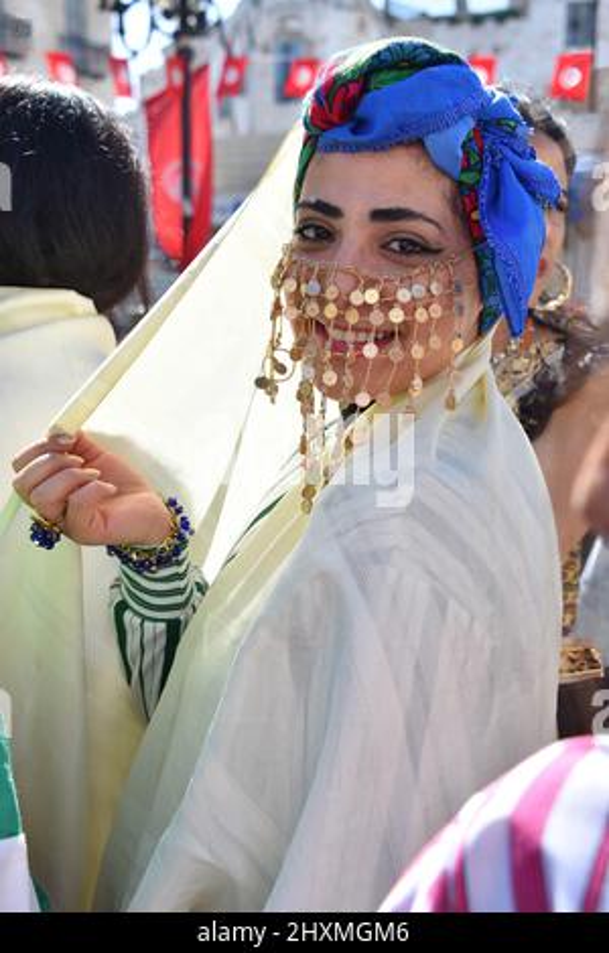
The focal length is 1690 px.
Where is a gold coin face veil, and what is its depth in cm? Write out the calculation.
Pixel: (358, 339)
Opposite edges: (271, 398), (463, 256)
Apparent size = sqrt((463 - 271)^2 + (398 - 256)^2) = 239 px
True size ≈ 23.7 cm
Depth = focal length * true size / apparent size = 1690 * 23.7 / 239 = 167.6 cm
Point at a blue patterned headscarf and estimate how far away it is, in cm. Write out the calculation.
Pixel: (453, 144)
Opposite edges: (348, 51), (540, 252)
Apparent size = sqrt((540 - 348)^2 + (252 - 51)^2) = 278 px
True size ≈ 27.4 cm
Depth = focal length * true size / apparent size = 1690 * 27.4 / 278 = 166.6 cm
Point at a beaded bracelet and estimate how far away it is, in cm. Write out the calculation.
Pixel: (161, 550)
Opposite edges: (128, 566), (189, 522)
Apparent size = sqrt((189 - 128)^2 + (566 - 522)^2) = 75 px
True size ≈ 7.8 cm
Depth = focal length * true size / apparent size = 1690 * 7.8 / 75 = 175.8 cm
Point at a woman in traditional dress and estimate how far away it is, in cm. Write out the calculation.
Pixel: (362, 538)
Opposite edges: (258, 909), (459, 57)
Apparent size = sqrt((459 - 258)^2 + (909 - 57)^2) = 875 px
True size ≈ 83.3 cm
Depth = focal length * true size / apparent size = 1690 * 83.3 / 875 = 160.9 cm
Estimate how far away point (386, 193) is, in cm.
164.7
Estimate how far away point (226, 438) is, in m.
1.899
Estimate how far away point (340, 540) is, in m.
1.544
